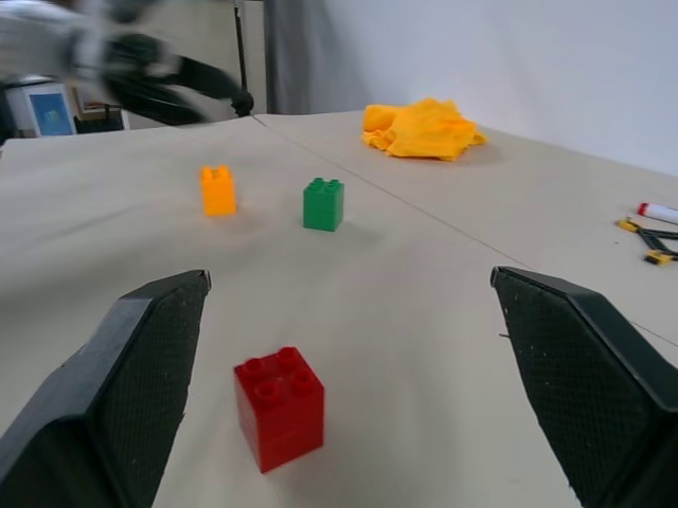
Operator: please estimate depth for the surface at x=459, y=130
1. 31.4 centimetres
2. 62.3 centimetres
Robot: 2. 62.3 centimetres
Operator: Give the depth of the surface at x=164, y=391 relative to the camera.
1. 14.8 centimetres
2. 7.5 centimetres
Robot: 2. 7.5 centimetres
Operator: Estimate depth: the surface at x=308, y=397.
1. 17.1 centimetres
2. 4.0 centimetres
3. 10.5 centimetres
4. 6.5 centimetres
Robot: 1. 17.1 centimetres
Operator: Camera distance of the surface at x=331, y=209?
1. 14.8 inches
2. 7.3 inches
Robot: 1. 14.8 inches
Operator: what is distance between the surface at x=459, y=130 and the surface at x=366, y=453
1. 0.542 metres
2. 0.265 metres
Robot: 1. 0.542 metres
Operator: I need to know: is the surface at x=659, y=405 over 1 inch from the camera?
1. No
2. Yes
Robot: 2. Yes
